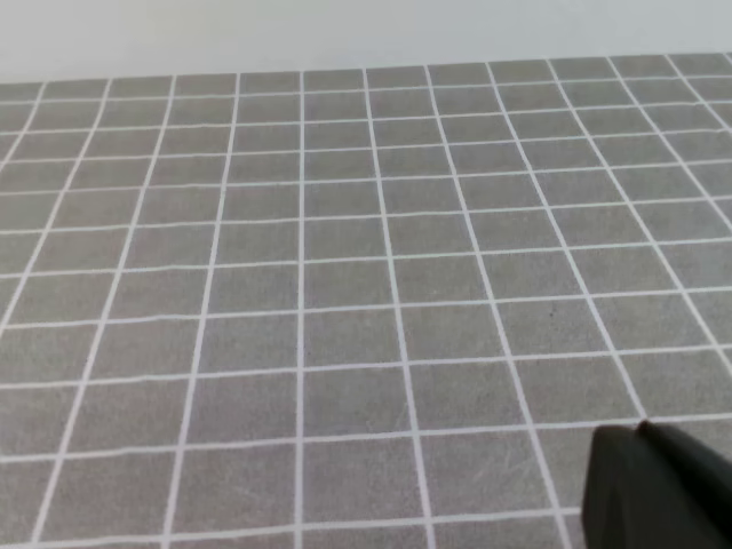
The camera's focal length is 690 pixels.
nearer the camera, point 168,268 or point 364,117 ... point 168,268
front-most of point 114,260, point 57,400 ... point 57,400
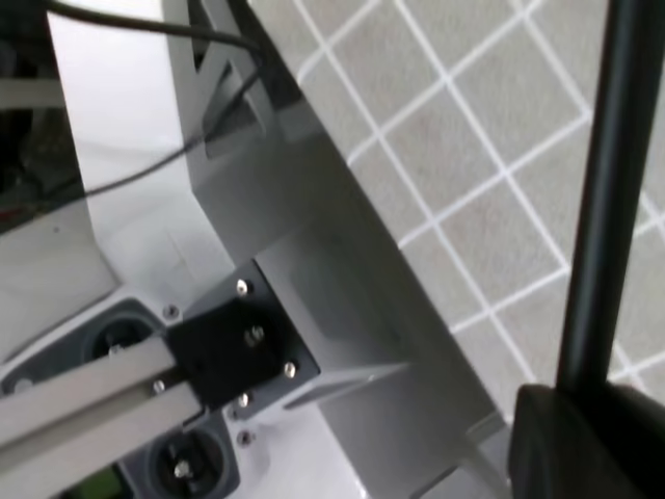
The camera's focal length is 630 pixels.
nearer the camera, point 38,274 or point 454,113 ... point 454,113
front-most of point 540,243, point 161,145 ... point 540,243
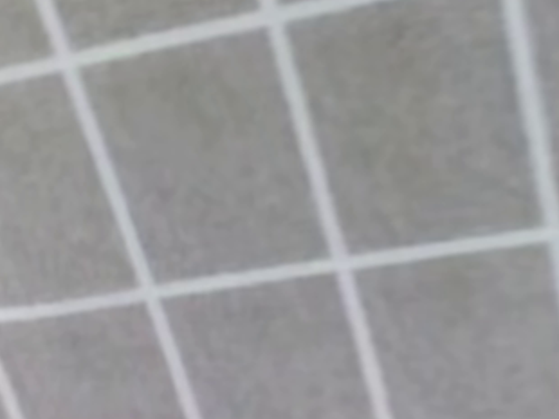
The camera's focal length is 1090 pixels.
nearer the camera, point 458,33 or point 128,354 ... point 458,33
